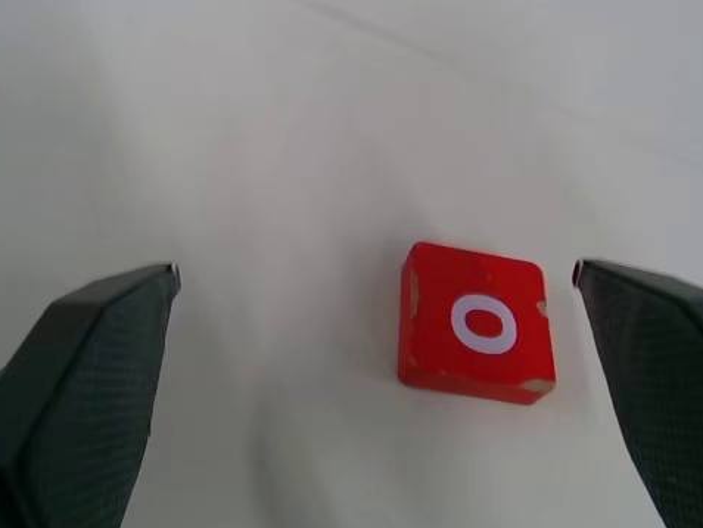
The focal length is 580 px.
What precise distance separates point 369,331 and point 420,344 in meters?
0.017

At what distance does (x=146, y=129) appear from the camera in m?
0.149

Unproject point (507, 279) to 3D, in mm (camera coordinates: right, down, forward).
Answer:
(35, 3, 131)

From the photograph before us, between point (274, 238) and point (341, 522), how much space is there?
0.064 m

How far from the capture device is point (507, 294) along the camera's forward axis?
0.423 feet

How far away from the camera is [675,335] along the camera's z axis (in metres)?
0.074

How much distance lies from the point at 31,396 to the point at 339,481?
0.068 metres

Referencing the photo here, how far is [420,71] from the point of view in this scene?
180 millimetres

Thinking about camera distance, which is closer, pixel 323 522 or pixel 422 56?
pixel 323 522

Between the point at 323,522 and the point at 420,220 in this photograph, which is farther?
the point at 420,220

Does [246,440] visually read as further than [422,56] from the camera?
No

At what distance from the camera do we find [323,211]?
0.480 feet

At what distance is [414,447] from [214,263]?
0.195ft

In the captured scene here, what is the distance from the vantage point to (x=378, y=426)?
4.76 inches

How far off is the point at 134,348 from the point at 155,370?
1.1cm

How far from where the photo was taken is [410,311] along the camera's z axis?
0.124m

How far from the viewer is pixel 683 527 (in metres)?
0.074

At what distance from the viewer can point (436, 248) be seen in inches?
5.20

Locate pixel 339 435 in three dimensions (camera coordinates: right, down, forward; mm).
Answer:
(-2, 35, 119)

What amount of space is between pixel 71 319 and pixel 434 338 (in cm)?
7.2

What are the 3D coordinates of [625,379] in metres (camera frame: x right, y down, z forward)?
(0.041, 0.017, 0.088)
